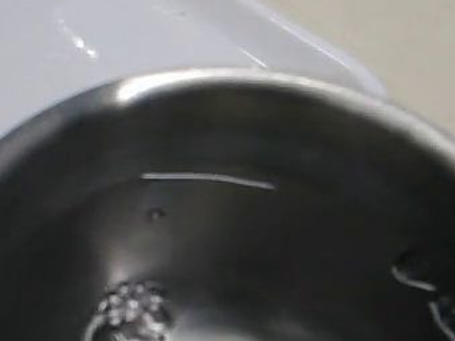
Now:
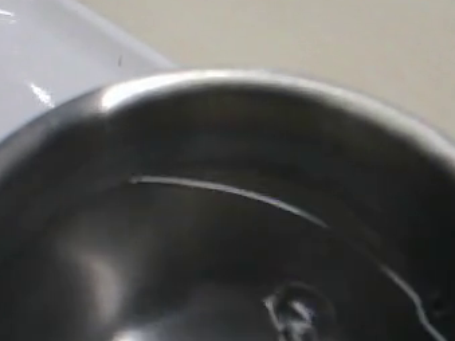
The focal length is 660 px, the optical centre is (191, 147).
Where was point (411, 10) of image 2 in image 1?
out of view
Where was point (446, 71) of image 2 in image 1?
out of view
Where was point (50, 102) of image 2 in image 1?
[95, 17]
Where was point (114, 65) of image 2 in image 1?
out of view
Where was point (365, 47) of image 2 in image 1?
out of view
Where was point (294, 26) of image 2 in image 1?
out of view
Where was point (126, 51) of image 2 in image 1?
out of view
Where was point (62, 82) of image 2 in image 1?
out of view
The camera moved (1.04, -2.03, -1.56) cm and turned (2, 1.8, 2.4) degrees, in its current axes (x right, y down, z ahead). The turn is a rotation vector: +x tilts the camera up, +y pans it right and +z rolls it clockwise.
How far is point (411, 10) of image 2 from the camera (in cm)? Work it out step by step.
Match in image 1: out of view, so can't triangulate
Estimated depth ≈ 34.8 cm
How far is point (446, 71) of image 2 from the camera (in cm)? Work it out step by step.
Match in image 1: out of view, so can't triangulate
Estimated depth ≈ 30.7 cm
